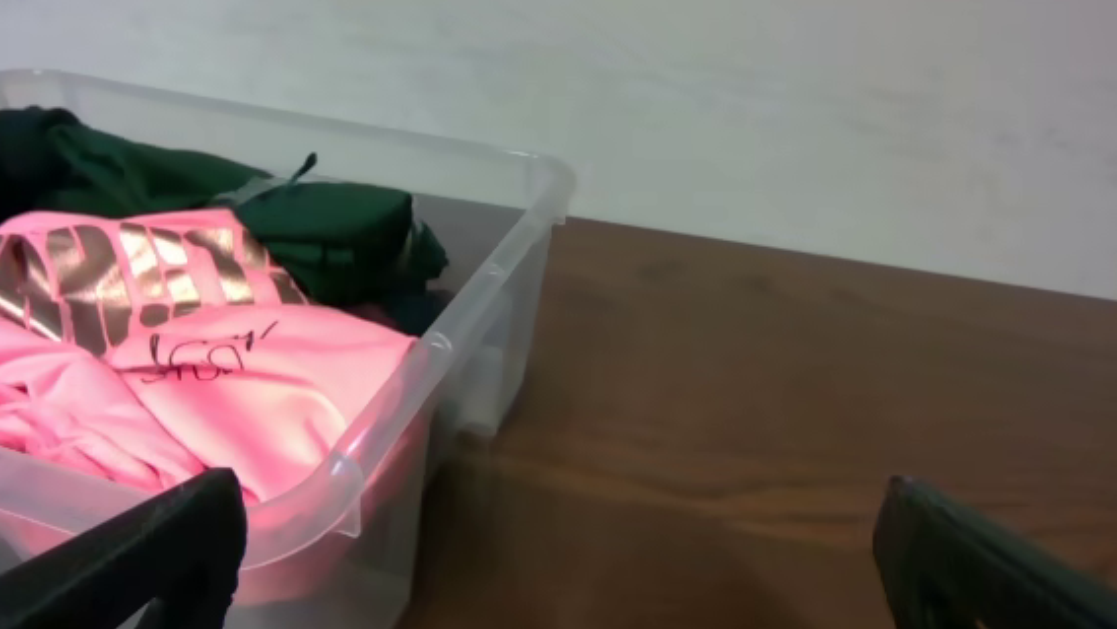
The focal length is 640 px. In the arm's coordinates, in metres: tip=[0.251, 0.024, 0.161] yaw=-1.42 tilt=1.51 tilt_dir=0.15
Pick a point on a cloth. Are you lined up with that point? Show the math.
Cloth: pixel (85, 277)
Spot straight below the gripper: below the picture
Offset right in the picture ≈ -0.168 m
Offset up in the picture ≈ 0.133 m
Picture right, in the arm's axes = (cos(yaw), sin(yaw)) = (cos(-1.42), sin(-1.42)) = (0.150, -0.989)
Picture up, in the arm's axes = (-sin(yaw), cos(yaw)) = (0.989, 0.150)
Move = offset right × picture right + offset up × picture up = -0.168 × (0.150, -0.989) + 0.133 × (0.989, 0.150) = (0.106, 0.186) m
New position = tip + move = (0.251, 0.024) + (0.106, 0.186) = (0.357, 0.210) m
Length of the move = √(0.106² + 0.186²) = 0.214 m
Lined up (within 0.02 m)? 0.214 ≥ 0.02, so no
